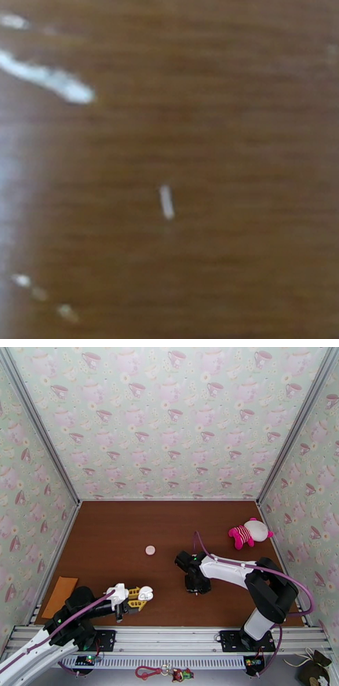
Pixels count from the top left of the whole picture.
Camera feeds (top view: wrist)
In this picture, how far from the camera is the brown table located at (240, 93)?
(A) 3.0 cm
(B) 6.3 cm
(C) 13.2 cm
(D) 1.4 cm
B
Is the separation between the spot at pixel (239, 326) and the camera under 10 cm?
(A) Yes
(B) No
A
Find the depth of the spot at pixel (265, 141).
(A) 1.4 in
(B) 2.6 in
B
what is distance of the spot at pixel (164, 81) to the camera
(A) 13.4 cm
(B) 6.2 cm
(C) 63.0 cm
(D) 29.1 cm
B
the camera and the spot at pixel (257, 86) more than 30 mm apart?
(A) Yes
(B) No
A
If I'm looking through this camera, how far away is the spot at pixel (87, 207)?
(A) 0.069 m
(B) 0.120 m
A
